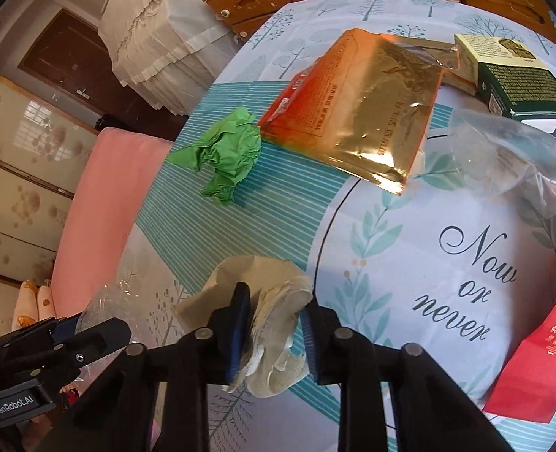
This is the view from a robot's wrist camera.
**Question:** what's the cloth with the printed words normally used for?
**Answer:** covering a table

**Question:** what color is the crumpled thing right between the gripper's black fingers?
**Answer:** beige

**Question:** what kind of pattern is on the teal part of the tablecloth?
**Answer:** thin stripes

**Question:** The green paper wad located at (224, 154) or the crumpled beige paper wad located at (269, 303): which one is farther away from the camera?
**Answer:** The green paper wad.

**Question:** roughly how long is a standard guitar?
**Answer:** about 1 meter

